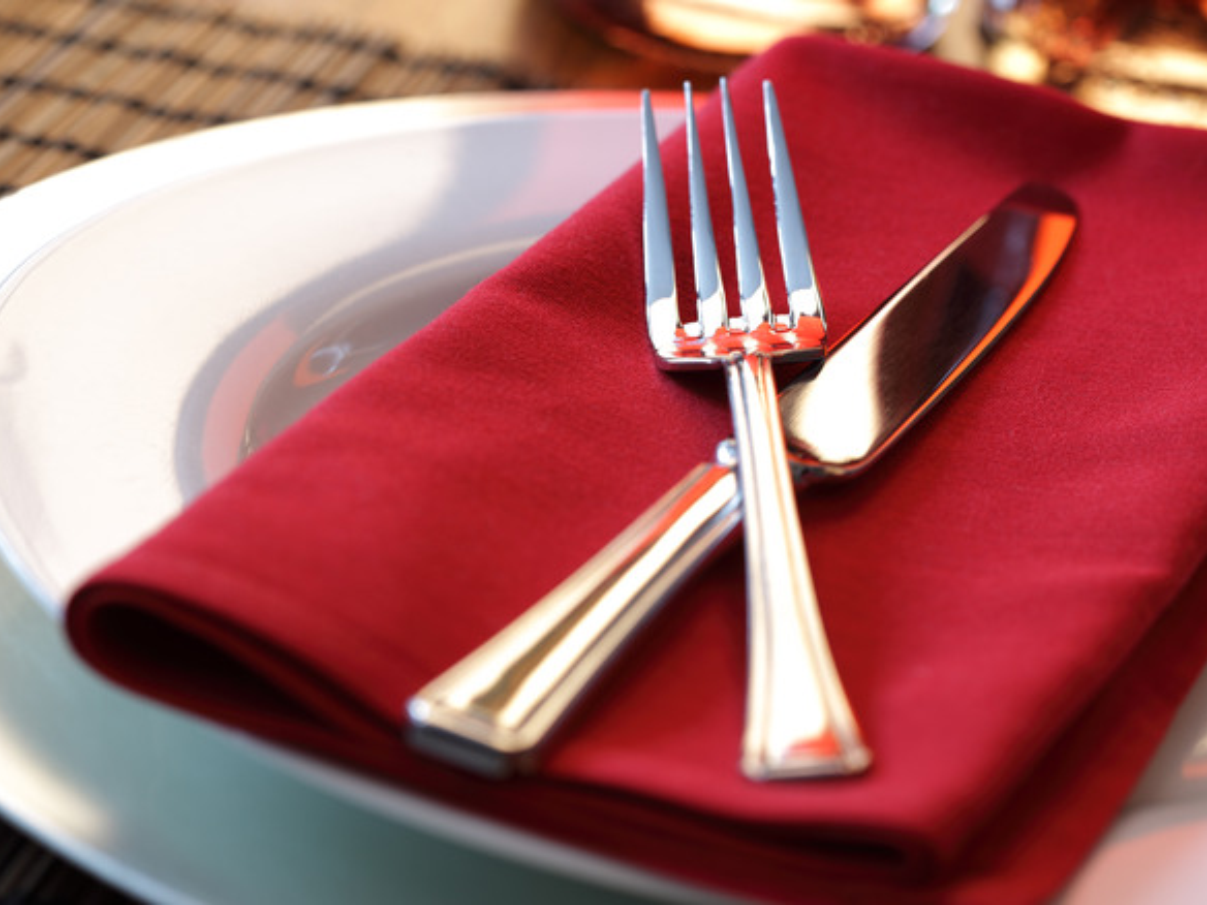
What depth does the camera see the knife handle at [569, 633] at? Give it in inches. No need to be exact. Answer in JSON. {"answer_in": 18}
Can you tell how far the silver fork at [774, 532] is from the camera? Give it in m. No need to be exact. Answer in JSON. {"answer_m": 0.48}
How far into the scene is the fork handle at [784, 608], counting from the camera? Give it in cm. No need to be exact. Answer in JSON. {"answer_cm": 46}
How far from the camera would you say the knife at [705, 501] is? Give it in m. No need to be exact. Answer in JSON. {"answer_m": 0.50}
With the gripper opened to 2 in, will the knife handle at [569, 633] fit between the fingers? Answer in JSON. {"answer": true}
